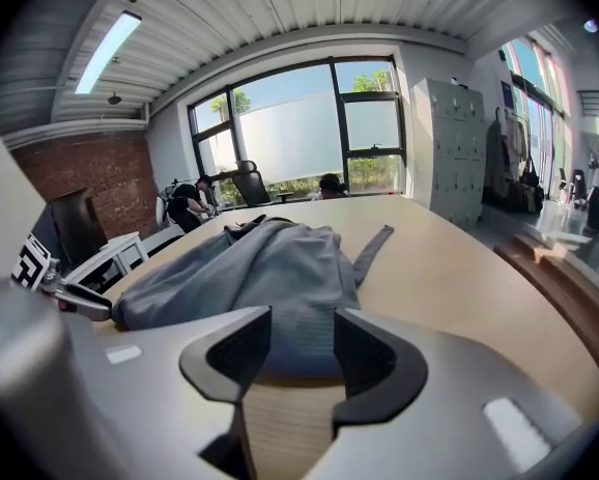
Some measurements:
The spot at (x=226, y=108) or the spot at (x=384, y=258): which one is nearer the camera?
It's the spot at (x=384, y=258).

What is the distance between the camera and the spot at (x=357, y=140) (m)?
Maybe 1.91 meters.

Is it more than 4.1 meters from the camera to the spot at (x=282, y=199)? Write 1 for yes and 0 for no.
0

How far does the camera sit from the spot at (x=313, y=193) (m)?
About 2.43 meters.

Give me the depth of the spot at (x=281, y=144). Report lengths in m.
Close to 2.15 meters.

